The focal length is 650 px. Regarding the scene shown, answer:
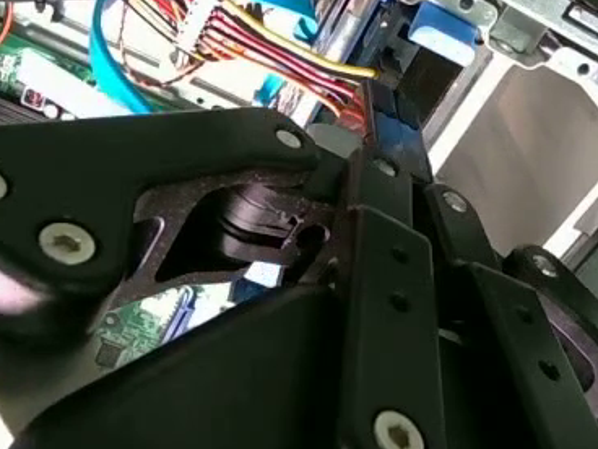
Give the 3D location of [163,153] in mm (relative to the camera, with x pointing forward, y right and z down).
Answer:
(93, -19, -10)

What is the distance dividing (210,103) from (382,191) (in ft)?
0.777

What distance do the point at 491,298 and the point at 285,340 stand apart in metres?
0.033

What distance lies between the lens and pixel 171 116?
4.00 inches

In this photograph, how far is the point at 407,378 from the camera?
0.073m

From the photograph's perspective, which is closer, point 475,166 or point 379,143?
point 379,143

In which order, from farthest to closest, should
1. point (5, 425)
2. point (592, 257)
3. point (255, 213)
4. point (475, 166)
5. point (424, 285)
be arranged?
point (475, 166) → point (592, 257) → point (255, 213) → point (424, 285) → point (5, 425)

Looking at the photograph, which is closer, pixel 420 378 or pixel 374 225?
pixel 420 378

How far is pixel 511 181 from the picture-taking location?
0.862 ft

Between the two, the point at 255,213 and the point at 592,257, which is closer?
the point at 255,213

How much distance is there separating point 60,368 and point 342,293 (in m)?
0.036

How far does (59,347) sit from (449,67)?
0.126 meters

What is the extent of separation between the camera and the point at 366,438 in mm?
64

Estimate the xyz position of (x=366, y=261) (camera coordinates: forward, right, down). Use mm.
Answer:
(89, 9, 5)

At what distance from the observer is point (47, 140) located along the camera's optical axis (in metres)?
0.084

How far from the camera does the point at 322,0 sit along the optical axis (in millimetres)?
242

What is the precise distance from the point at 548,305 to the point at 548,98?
167mm

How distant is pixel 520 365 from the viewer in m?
0.083

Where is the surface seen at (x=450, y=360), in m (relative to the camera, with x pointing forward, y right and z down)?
(0.091, 0.021, 0.019)

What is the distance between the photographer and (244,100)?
33.4cm

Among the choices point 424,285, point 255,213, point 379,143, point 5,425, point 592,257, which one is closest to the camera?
point 5,425

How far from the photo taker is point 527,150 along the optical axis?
0.257 metres
